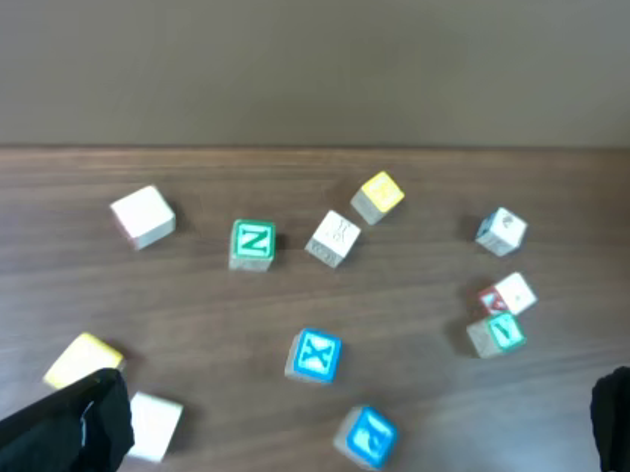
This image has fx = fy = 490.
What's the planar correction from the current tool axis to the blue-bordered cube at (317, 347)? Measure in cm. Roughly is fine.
Left by 4 cm and down by 16 cm
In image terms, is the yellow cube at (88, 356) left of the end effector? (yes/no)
Yes
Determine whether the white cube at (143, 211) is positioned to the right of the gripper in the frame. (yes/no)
No
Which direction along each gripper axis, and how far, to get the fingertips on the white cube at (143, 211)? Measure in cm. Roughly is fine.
Left by 16 cm, down by 7 cm and forward by 24 cm
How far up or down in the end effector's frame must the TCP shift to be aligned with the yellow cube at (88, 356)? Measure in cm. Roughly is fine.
Down by 14 cm
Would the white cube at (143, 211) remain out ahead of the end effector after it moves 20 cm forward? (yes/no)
Yes
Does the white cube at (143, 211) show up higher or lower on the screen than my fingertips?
Higher
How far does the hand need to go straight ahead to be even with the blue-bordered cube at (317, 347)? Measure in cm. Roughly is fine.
20 cm
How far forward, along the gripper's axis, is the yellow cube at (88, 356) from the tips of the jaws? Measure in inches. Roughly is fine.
6 in
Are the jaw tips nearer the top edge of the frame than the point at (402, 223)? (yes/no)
No
